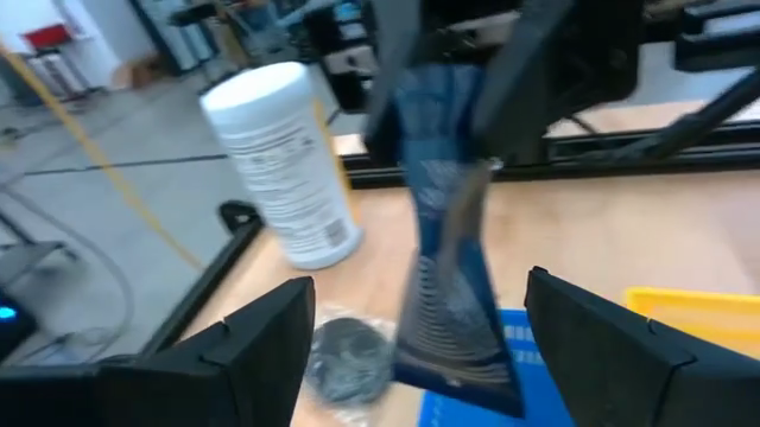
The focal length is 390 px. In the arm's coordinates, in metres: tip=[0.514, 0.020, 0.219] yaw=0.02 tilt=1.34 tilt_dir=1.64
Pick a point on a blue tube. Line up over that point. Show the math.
Blue tube: pixel (445, 260)
Going straight down, the gripper lands at: (418, 284)
Offset right in the image ~ 0.008 m
Offset up in the image ~ -0.003 m
Image right, in the arm's axes = (cos(yaw), sin(yaw)) = (cos(0.02), sin(0.02)) = (1.000, 0.020)
Image up, in the arm's axes = (-sin(yaw), cos(yaw)) = (-0.020, 1.000)
Move = offset right * image right + offset up * image up = 0.008 * (1.000, 0.020) + (-0.003) * (-0.020, 1.000) = (0.008, -0.003) m
Target = tip + move = (0.514, 0.020) + (0.008, -0.003) = (0.522, 0.017) m
Distance to move = sqrt(0.008**2 + (-0.003)**2) = 0.009 m
Lined up before the move (within 0.02 m)? 0.009 < 0.02, so yes
